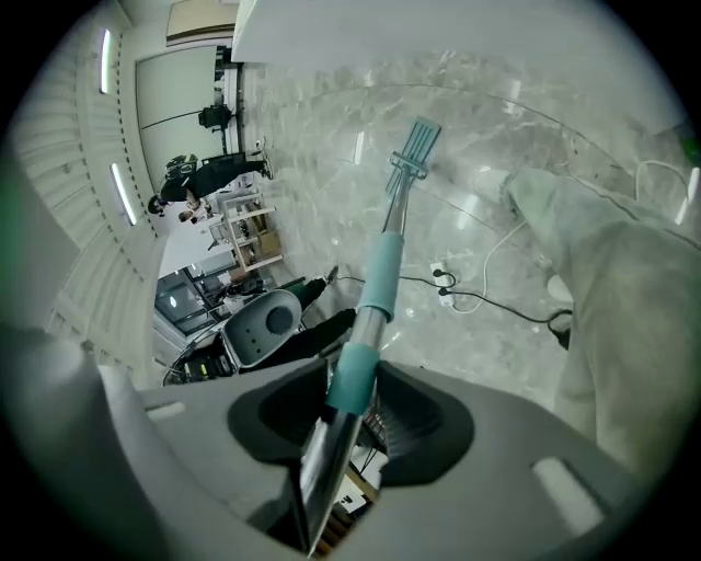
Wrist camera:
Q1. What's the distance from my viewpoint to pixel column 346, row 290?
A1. It's 1.39 m away.

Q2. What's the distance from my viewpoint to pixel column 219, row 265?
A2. It's 4.96 m away.

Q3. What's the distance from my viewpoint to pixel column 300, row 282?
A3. It's 2.23 m away.

